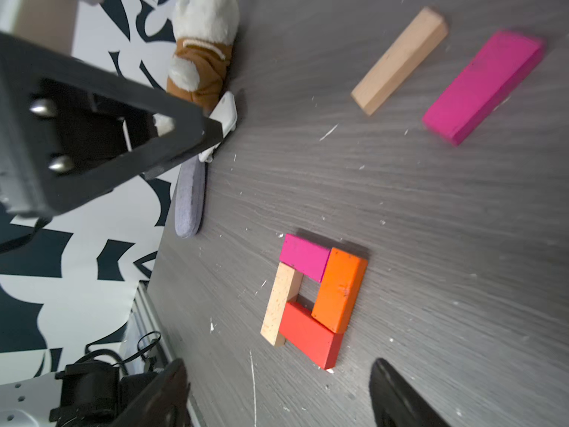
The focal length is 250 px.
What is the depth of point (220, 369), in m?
0.333
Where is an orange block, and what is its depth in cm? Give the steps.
Position in the image: (344, 273)
Opposite edges: (326, 327), (350, 254)
Span in the image = sqrt((350 - 326)^2 + (327 - 254)^2) = 77 px
True span ≈ 6.0 cm
Distance = focal length * true span / span in the image = 250 * 6.0 / 77 = 19.5 cm
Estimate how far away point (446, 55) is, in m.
0.191
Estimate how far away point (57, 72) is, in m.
0.098
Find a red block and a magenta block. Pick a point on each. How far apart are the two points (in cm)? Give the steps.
Red block: pixel (309, 335), depth ≈ 22.0 cm
Magenta block: pixel (509, 57), depth ≈ 14.8 cm
Difference across the image ≈ 21.3 cm
Depth difference = 22.0 - 14.8 = 7.2 cm
Distance = sqrt(difference across the image^2 + depth difference^2) = sqrt(21.3^2 + 7.2^2) = 22.5 cm
